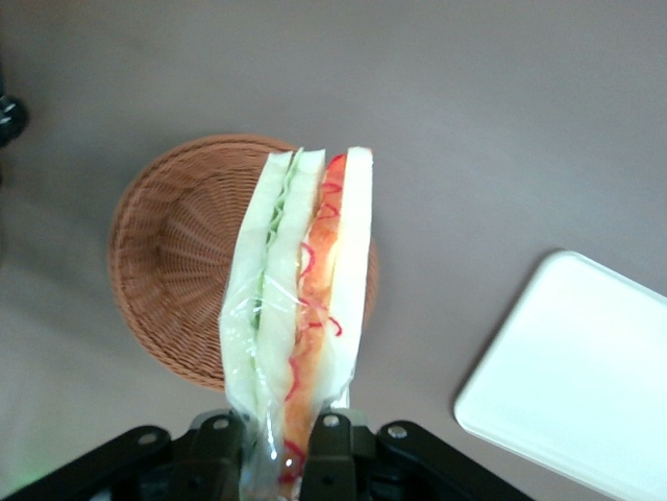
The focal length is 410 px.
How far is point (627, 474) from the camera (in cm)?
54.5
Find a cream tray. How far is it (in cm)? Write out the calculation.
Location: (574, 386)
Endpoints: (552, 470), (636, 284)
Apparent size = √((636 − 552)² + (470 − 284)²) = 204 px
Physical size ≈ 27.1 cm
Distance = focal length × physical size / apparent size = 410 × 27.1 / 204 = 54.5 cm
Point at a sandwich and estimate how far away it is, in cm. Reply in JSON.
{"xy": [302, 303], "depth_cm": 13.9}
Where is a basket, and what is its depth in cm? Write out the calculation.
Location: (171, 270)
Endpoints: (153, 356), (219, 136)
Apparent size = √((219 − 153)² + (356 − 136)²) = 230 px
Physical size ≈ 26.3 cm
Distance = focal length × physical size / apparent size = 410 × 26.3 / 230 = 46.9 cm
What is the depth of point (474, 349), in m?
0.512
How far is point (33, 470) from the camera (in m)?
0.568
